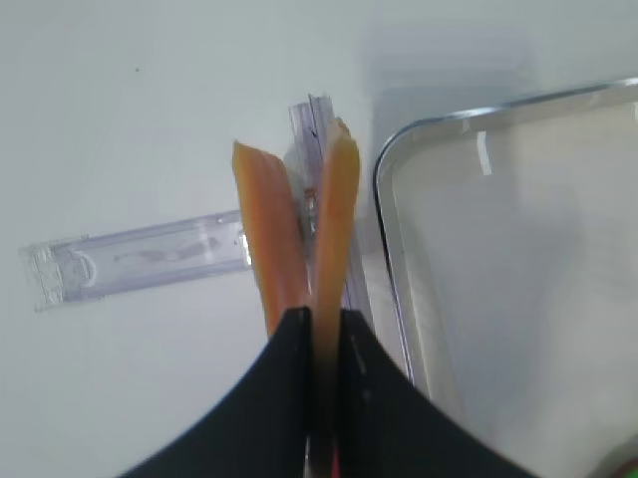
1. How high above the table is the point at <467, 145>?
It's 0.000 m up.
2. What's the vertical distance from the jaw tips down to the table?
I'd estimate 0.146 m.
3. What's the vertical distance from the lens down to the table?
The camera is at 0.261 m.
